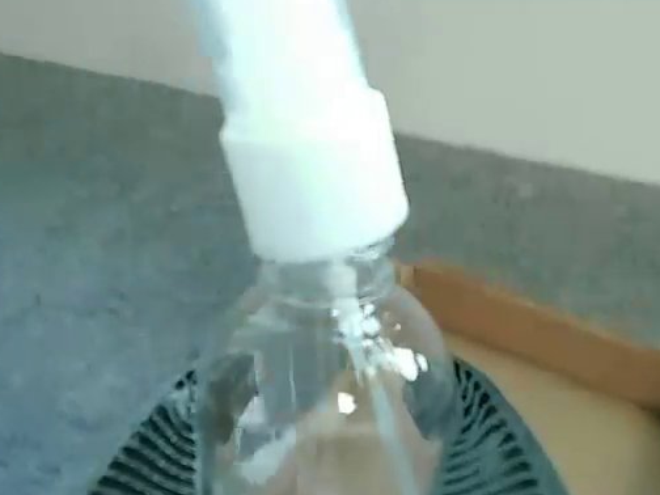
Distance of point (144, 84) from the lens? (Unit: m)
0.47 meters
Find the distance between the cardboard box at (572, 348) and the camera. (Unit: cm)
26 centimeters
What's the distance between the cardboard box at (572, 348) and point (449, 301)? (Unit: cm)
6 centimeters
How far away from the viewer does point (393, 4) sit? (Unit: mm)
354 millimeters
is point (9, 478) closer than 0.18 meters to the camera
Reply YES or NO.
NO
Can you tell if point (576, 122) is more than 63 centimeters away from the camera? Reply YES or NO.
NO
